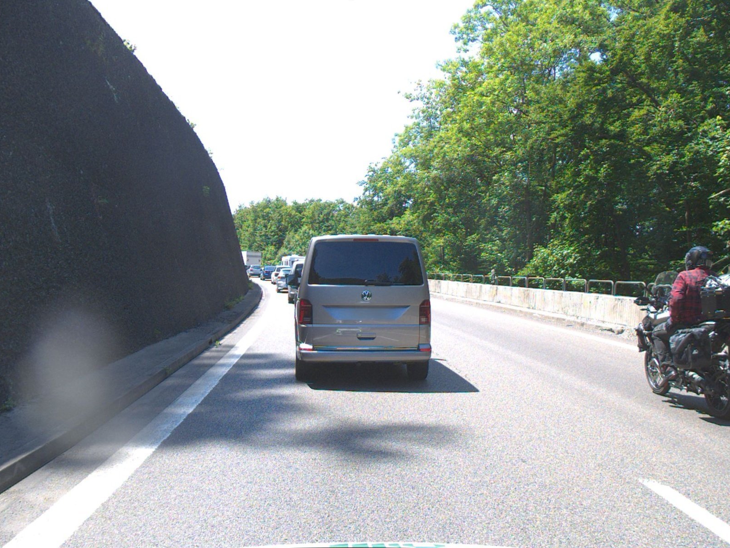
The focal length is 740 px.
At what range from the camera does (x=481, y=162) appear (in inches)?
2165

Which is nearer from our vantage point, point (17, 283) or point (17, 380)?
point (17, 380)

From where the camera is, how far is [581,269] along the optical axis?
1428 inches

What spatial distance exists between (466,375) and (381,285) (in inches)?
91.4

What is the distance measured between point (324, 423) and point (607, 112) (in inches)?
966

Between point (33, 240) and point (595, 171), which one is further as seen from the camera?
point (595, 171)

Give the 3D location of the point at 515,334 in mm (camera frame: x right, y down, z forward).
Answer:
(3682, 1405, 18167)

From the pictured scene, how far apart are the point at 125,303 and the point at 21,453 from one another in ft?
21.0

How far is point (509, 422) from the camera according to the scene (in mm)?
7649

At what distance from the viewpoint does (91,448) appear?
6.35 meters

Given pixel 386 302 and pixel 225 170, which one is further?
pixel 225 170

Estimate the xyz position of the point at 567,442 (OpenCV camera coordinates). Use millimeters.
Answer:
(1879, 1491, 6893)

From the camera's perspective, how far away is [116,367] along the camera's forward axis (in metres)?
10.2

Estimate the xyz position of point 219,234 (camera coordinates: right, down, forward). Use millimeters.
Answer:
(-5738, -1465, 28925)

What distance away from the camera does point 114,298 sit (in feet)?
37.4

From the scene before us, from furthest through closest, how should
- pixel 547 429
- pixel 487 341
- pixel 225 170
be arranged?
pixel 225 170, pixel 487 341, pixel 547 429

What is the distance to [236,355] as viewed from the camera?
514 inches

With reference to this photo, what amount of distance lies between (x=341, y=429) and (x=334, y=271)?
8.89 feet

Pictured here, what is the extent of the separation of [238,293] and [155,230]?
594 inches

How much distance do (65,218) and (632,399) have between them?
7802mm

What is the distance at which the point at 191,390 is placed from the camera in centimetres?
938

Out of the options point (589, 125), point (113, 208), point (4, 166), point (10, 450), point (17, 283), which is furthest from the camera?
point (589, 125)

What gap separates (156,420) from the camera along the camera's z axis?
7520mm
